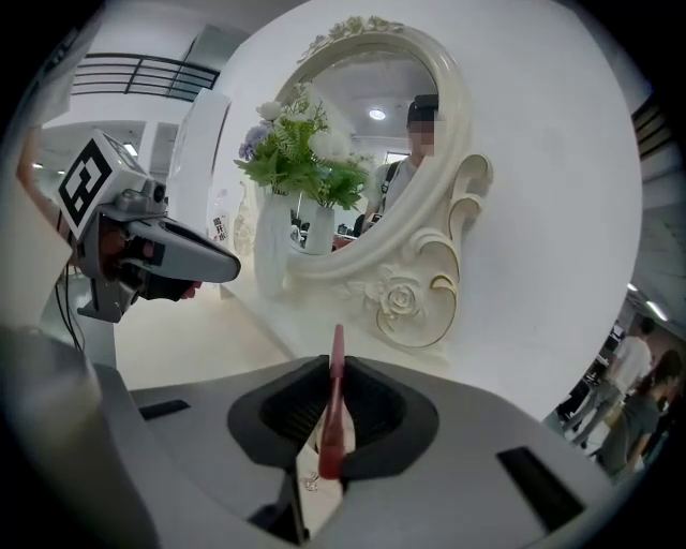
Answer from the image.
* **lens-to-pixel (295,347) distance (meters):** 0.228
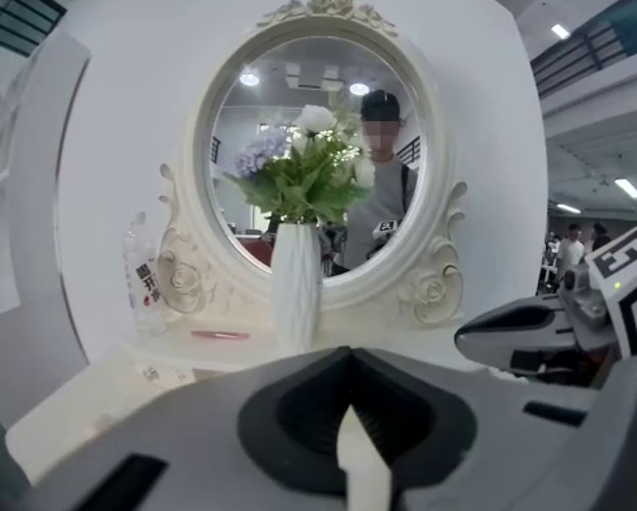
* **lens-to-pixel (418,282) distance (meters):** 0.350
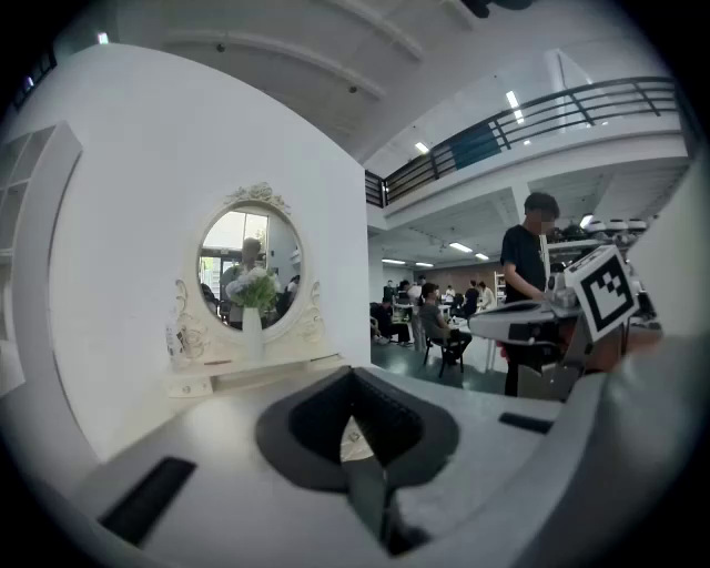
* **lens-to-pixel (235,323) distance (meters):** 0.612
